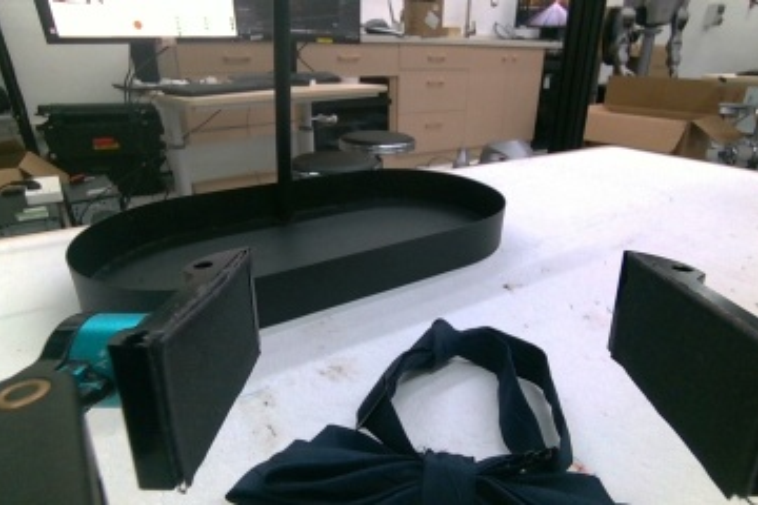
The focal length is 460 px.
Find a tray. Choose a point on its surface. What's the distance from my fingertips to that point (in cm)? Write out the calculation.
Where the fingertips would meet: pixel (428, 282), depth ≈ 11.4 cm
Tray: pixel (291, 236), depth ≈ 35.7 cm
Ahead = object depth − fingertip depth = 35.7 − 11.4 = 24.3 cm
Right of the fingertips ≈ -8.6 cm
Down from the fingertips ≈ -2.0 cm
Total distance = √(ahead² + right² + down²) = √(24.3² + (-8.6)² + (-2.0)²) = 25.9 cm
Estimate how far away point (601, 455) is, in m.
0.170
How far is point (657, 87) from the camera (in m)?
1.979
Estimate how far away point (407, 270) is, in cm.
28.6
